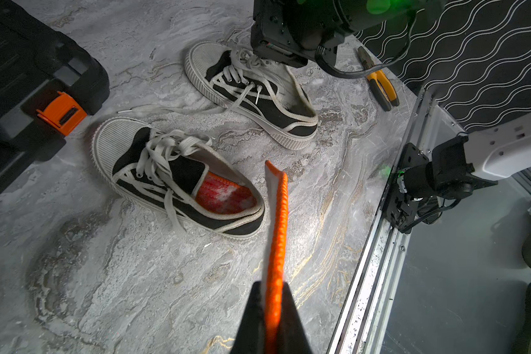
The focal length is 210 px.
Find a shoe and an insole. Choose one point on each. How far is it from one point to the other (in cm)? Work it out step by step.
Shoe: at (164, 170), depth ≈ 23.7 cm
Insole: at (222, 197), depth ≈ 27.8 cm
Offset in the image plane ≈ 6.5 cm
Depth offset = 27.8 − 23.7 = 4.1 cm
Straight-line distance = √(offset in the image plane² + depth offset²) = √(6.5² + 4.1²) = 7.7 cm
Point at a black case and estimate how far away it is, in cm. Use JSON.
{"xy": [34, 62], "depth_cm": 21.8}
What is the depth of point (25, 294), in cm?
22.8
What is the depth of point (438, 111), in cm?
58.2
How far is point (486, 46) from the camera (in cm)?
45.9
